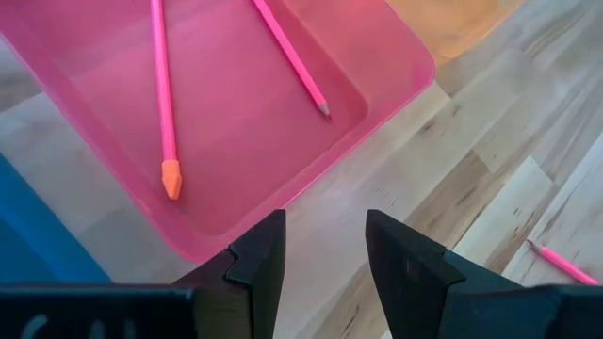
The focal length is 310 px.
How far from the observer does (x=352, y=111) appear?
0.25 m

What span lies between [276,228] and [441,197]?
0.663 ft

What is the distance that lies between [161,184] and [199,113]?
0.06 metres

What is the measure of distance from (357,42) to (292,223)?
14.2cm

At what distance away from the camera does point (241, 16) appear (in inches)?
9.44

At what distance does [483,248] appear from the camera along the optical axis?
0.25 metres

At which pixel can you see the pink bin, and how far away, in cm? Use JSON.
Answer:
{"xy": [236, 123], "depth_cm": 21.9}

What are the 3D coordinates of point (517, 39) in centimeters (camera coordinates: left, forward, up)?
(-22.6, 32.0, 14.1)

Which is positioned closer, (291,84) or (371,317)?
(371,317)

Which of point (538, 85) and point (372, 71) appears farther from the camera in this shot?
point (538, 85)

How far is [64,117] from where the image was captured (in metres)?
0.19

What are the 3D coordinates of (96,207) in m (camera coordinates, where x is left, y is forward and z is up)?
(0.126, 0.185, -0.022)

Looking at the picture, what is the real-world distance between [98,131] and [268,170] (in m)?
0.11

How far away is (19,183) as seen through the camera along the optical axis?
0.578 ft

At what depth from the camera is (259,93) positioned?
0.23 metres

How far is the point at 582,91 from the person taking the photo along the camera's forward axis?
326 millimetres

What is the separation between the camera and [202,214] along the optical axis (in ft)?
0.65

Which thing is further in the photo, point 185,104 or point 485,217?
point 485,217
